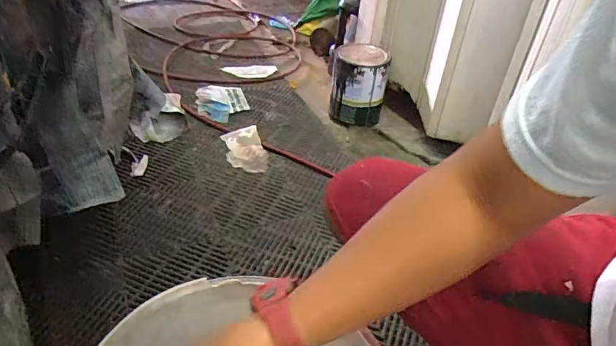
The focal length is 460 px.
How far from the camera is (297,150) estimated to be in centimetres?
123.5

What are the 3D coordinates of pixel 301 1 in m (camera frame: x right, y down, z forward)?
(-0.030, -0.831, 2.222)

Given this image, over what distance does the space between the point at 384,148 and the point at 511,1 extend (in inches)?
19.22

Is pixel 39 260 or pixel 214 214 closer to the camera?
pixel 39 260

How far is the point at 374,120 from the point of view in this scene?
1399 mm

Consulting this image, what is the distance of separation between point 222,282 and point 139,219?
55.6cm

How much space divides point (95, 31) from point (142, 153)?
51.7 centimetres

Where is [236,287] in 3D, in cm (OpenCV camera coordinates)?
(-8.0, 13.0, 51.8)

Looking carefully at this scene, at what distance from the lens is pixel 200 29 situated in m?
1.836

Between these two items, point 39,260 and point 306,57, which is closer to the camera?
point 39,260

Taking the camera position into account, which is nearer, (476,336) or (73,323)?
(476,336)

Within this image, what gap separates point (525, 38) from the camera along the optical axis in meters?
0.892

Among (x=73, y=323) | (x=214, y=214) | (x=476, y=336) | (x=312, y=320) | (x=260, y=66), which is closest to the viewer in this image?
(x=312, y=320)

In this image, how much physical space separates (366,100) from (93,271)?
2.788 feet

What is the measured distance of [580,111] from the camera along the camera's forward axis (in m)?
0.272

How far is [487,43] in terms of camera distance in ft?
3.529

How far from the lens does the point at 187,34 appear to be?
5.878 feet

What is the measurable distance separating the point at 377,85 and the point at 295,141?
0.294 meters

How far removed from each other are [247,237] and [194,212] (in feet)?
0.464

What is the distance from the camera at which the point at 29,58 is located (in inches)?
23.48

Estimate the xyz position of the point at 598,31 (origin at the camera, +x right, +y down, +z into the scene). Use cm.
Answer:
(16.4, -8.0, 25.9)

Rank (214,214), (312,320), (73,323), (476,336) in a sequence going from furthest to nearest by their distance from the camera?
(214,214) → (73,323) → (476,336) → (312,320)

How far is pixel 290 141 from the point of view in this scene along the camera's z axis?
126.3cm
